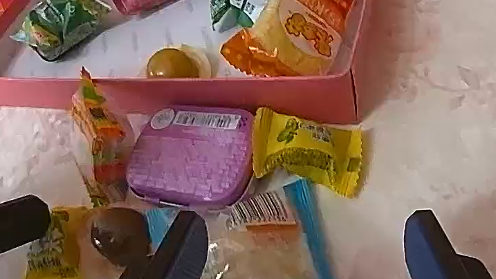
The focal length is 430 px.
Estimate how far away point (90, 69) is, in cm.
24.3
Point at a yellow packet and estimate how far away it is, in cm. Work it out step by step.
Position in the image: (324, 155)
Opposite edges: (253, 140), (362, 164)
Apparent span = √((362 - 253)² + (164 - 140)²) = 112 px
Real span ≈ 4.4 cm
Depth = focal length × real span / apparent span = 430 × 4.4 / 112 = 16.9 cm
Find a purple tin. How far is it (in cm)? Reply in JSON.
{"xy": [194, 155], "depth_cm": 16.7}
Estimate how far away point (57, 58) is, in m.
0.26
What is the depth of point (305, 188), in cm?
16.4
